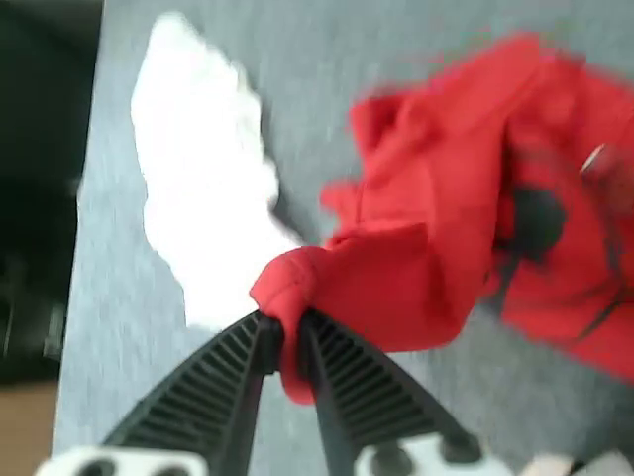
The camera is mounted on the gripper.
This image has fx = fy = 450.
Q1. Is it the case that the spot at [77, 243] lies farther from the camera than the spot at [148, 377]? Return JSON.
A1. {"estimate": true}

